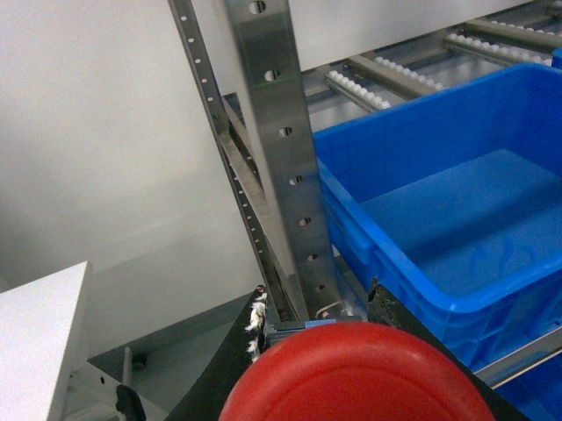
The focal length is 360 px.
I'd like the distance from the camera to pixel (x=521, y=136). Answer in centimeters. 63.4
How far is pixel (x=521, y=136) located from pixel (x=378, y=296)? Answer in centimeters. 68.5
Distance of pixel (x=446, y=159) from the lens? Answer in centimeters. 62.9
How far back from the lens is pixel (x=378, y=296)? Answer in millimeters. 97
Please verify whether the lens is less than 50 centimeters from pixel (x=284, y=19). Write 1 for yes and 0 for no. 1
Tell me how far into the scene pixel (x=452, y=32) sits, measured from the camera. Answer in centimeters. 121.6
